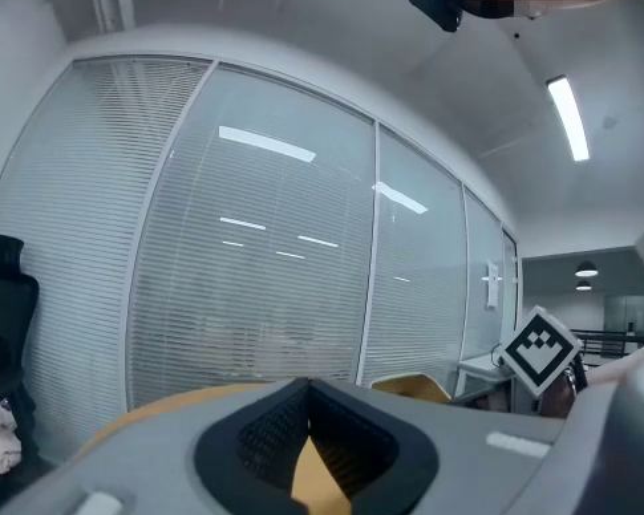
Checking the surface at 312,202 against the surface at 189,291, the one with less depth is the surface at 189,291.
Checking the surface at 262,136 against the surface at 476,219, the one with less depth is the surface at 262,136.
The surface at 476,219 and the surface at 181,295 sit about 242.0 cm from each other.
